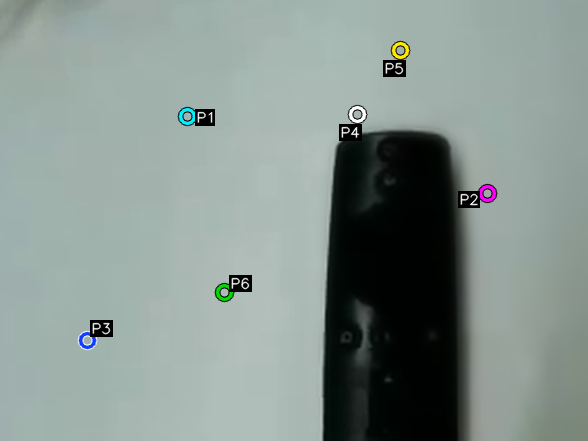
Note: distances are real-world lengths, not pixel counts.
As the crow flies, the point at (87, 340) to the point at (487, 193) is 16.3 cm.
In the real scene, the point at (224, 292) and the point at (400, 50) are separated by 12.1 cm, point to point.
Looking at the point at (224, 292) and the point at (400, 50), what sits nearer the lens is the point at (224, 292).
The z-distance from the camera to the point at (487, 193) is 13.9 cm.
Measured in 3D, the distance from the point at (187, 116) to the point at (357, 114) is 7.6 cm.
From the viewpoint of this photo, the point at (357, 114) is 16.6 cm away.
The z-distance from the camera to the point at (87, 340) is 16.2 cm.
